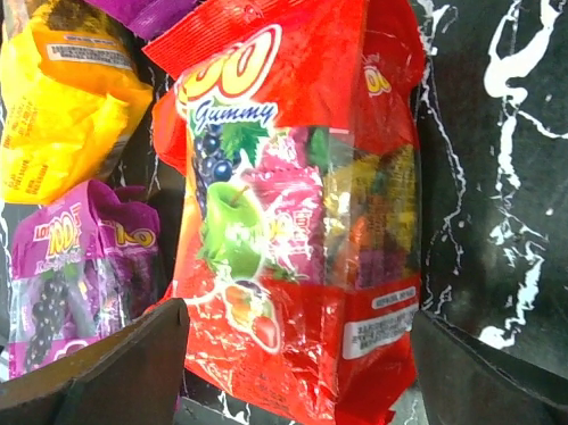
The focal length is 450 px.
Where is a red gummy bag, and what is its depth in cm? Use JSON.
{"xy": [285, 191], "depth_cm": 14.1}
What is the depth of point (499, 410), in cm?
8.2
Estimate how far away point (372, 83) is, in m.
0.146
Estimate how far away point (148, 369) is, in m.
0.111
